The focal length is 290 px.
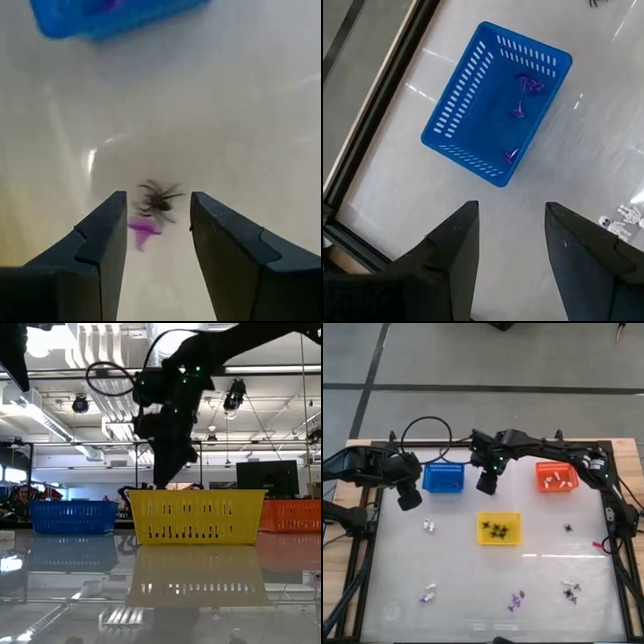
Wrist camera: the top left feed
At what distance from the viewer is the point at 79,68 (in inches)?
7.61

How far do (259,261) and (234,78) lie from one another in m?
0.153

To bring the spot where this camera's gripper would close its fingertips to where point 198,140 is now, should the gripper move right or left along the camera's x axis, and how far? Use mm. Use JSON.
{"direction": "right", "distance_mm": 23}

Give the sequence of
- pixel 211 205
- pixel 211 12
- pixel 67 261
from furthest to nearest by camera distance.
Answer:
1. pixel 211 12
2. pixel 211 205
3. pixel 67 261

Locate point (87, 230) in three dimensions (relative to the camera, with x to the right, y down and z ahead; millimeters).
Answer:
(-19, 18, 73)

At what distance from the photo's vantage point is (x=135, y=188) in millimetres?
199

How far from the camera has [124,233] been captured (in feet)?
0.300

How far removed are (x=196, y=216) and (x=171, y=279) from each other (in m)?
0.122

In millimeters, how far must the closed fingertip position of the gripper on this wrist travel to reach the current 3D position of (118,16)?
96

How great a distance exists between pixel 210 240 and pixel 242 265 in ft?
0.062

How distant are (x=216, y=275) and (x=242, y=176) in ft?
0.401

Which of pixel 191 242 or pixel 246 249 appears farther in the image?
pixel 191 242

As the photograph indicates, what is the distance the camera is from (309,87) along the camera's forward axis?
19.5 centimetres

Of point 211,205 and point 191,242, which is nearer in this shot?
point 211,205

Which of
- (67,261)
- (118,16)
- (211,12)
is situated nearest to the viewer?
(67,261)

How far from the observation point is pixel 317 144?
0.649ft

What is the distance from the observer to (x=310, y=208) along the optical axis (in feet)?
0.658

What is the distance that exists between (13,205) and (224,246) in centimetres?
17.1

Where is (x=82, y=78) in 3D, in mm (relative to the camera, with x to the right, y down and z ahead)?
(-53, -56, 194)

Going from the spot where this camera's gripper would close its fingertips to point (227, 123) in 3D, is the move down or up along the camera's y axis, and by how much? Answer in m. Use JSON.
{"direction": "up", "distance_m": 0.042}

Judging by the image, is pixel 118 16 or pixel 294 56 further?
pixel 294 56

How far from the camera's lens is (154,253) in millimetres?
202

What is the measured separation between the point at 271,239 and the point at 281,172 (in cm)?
13.7

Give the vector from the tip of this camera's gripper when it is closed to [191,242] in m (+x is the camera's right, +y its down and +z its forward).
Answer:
(0.019, 0.038, 0.092)

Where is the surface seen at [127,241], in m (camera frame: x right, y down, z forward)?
(-0.023, 0.056, 0.201)

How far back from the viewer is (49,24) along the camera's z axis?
0.136 m

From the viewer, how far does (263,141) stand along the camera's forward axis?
197 mm
